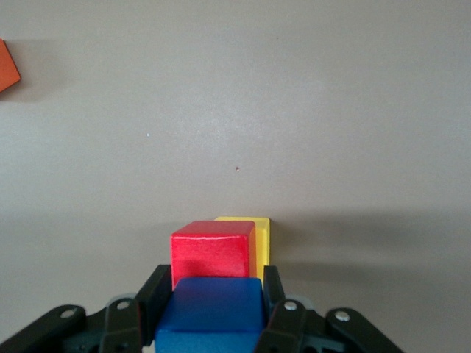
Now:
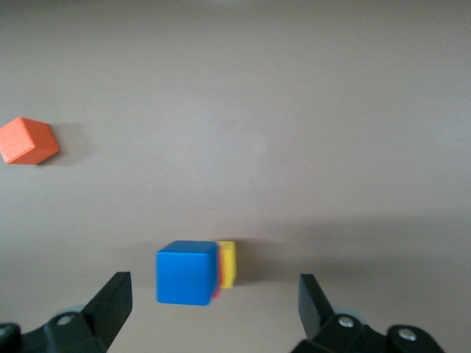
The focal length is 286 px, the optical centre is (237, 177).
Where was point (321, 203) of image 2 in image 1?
[407, 164]
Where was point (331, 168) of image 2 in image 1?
[426, 111]
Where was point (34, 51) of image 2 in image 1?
out of view
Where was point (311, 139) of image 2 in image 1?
[396, 64]
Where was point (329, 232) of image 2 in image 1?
[416, 210]
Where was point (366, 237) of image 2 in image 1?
out of view
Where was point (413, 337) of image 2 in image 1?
on the gripper
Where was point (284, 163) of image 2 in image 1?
[350, 101]
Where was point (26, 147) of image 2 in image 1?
out of view
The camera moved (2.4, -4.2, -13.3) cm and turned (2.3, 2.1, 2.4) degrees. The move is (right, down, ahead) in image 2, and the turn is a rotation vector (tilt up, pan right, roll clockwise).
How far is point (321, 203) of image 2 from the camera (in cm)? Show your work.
Match in image 1: (407, 164)
Lens distortion: small
Corrected for the turn = (407, 164) rotated by (-2.3, -2.1, -2.4) degrees = (392, 169)
Shift in x = 392 − 321 = 71 px
Pixels from centre = 392 − 237 = 155 px
Depth = (focal length × move right − pixels from centre × move ahead) / shift = (286 × 2.4 − 155 × (-13.3)) / 71 = (686.4 − (-2061.5)) / 71 = 2747.9 / 71 = 38.7 cm
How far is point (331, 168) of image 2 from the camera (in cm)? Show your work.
Match in image 1: (426, 111)
Lens distortion: small
Corrected for the turn = (426, 111) rotated by (-2.3, -2.1, -2.4) degrees = (407, 117)
Shift in x = 407 − 331 = 76 px
Pixels from centre = 407 − 237 = 170 px
Depth = (focal length × move right − pixels from centre × move ahead) / shift = (286 × 2.4 − 170 × (-13.3)) / 76 = (686.4 − (-2261)) / 76 = 2947.4 / 76 = 38.8 cm
